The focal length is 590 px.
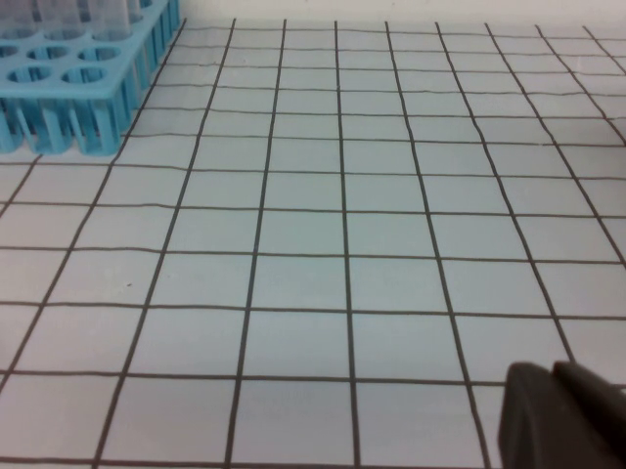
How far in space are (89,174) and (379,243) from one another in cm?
17.2

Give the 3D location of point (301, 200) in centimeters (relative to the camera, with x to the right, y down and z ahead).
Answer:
(-0.2, -2.3, 33.2)

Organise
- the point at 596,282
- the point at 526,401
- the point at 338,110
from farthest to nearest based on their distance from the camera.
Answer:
the point at 338,110, the point at 596,282, the point at 526,401

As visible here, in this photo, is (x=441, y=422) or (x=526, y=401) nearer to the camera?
(x=526, y=401)

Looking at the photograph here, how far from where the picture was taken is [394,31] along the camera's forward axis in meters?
0.518

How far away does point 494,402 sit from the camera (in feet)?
0.780

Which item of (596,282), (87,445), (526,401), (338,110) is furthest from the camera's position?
(338,110)

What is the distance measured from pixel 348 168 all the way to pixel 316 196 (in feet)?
0.117

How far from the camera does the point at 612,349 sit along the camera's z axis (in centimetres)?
26.0

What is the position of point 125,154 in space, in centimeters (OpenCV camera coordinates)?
(-10.9, -5.3, 36.0)

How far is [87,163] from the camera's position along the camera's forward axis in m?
0.353

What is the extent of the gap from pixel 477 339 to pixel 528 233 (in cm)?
8.7

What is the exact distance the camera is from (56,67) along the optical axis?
345 mm

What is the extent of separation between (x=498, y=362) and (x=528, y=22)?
1.308 feet

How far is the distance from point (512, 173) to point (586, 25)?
0.894 feet

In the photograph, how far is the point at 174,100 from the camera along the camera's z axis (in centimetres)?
41.4

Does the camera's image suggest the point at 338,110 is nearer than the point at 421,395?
No

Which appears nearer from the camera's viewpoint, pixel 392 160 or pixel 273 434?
pixel 273 434

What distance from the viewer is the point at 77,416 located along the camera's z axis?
226 millimetres

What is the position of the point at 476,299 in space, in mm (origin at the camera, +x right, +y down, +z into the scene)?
(81, 27, 280)

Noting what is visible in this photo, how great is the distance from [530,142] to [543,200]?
64 millimetres

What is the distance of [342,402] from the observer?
235 millimetres

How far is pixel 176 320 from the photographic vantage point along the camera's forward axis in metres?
0.263
